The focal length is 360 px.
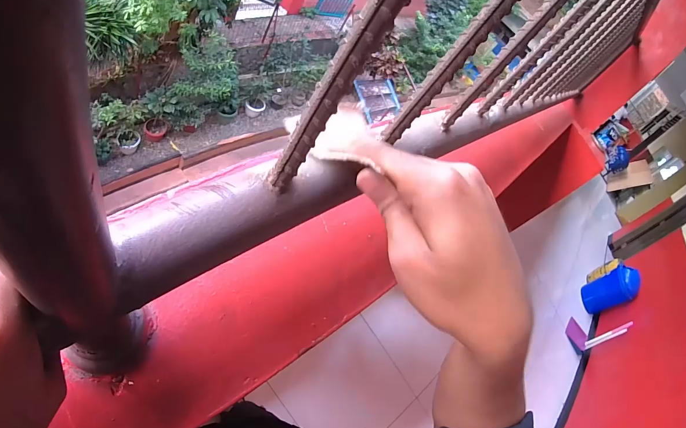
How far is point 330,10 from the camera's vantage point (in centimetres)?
761.7

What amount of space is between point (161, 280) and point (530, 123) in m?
0.91

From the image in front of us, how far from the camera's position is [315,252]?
11.74 inches

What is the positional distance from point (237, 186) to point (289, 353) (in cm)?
13.3

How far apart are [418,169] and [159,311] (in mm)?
188

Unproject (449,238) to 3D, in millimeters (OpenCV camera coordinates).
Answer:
(51, 11, 167)

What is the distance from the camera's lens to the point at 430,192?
171 mm

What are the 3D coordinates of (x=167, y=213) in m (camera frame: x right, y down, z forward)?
(-0.084, -0.002, 0.158)

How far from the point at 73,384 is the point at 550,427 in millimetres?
2825

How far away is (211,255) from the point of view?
0.17 m

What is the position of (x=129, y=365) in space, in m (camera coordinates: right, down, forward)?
(-0.135, 0.095, 0.183)

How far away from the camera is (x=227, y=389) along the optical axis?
208 millimetres

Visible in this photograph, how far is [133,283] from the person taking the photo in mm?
139

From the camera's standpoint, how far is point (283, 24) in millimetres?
6415

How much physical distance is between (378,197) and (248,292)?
12.2cm

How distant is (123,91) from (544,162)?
17.841ft

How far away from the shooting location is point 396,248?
185 millimetres

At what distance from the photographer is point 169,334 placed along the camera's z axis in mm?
210
